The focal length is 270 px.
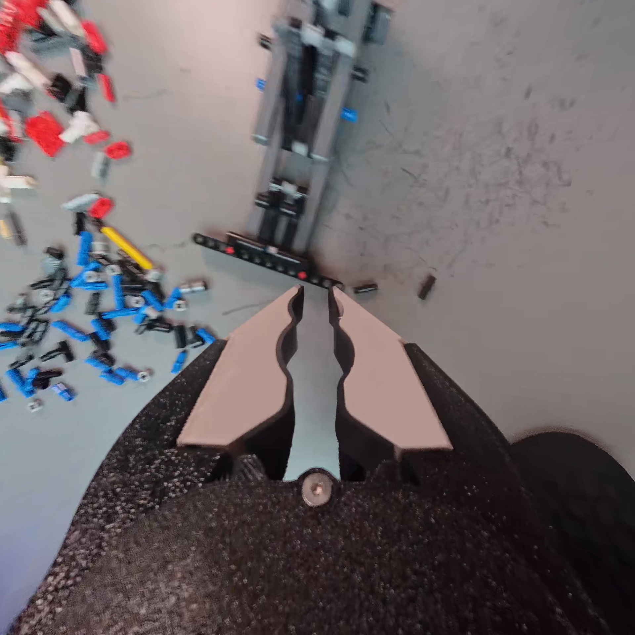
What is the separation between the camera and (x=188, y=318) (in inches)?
7.47

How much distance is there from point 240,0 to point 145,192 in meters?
0.134

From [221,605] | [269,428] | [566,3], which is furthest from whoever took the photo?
[566,3]

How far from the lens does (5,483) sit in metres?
0.207

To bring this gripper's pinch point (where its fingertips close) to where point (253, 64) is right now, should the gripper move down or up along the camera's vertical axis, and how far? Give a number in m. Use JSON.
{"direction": "up", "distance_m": 0.147}

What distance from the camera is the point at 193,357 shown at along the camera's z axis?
19.2cm

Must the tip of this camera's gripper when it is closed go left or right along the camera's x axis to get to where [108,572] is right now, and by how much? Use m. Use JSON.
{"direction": "left", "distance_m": 0.033}

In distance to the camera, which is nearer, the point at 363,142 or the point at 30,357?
the point at 363,142

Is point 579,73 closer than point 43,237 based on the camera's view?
Yes

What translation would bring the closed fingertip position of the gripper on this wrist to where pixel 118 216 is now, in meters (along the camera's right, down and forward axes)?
(-0.138, -0.055, 0.032)

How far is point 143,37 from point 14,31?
0.266ft

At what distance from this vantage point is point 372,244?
0.589ft

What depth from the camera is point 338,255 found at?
181 millimetres

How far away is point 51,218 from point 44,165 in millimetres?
35

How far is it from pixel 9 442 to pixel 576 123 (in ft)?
1.489

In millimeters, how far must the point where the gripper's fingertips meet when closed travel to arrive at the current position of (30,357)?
217

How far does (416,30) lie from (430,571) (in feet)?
0.831

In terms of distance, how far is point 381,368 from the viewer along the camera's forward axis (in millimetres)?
84

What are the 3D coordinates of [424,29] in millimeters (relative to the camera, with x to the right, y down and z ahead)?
(66, -178, 164)

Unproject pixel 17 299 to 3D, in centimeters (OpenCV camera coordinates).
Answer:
(-21.7, -1.3, 19.2)

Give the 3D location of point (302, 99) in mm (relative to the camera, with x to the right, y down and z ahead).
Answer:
(-8, -118, 144)

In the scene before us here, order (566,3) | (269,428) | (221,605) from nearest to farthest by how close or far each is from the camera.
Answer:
(221,605) → (269,428) → (566,3)

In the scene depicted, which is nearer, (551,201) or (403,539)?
(403,539)

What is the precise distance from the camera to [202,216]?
0.598 ft

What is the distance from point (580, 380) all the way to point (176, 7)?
0.360m

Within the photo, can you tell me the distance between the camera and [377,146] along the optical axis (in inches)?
6.81

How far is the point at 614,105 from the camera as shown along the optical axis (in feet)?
0.538
